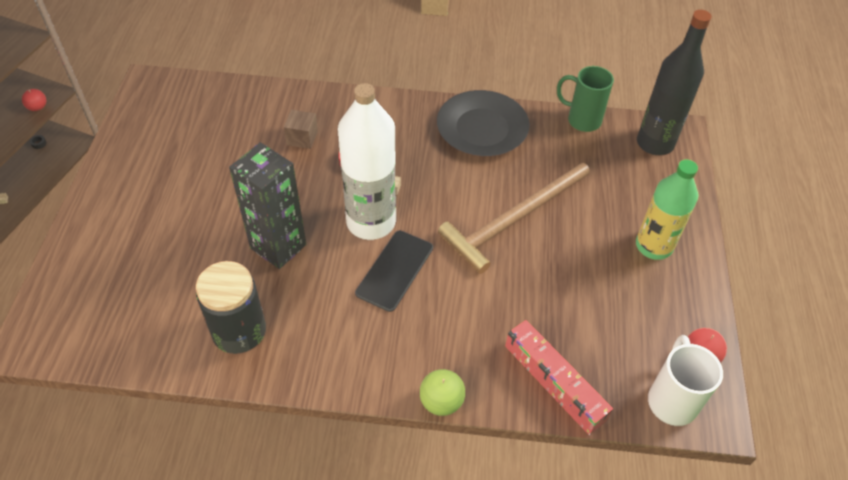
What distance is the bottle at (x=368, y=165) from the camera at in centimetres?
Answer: 124
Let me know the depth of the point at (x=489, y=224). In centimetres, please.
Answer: 139
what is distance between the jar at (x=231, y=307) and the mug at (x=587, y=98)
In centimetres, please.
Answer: 78
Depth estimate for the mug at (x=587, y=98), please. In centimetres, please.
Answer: 150
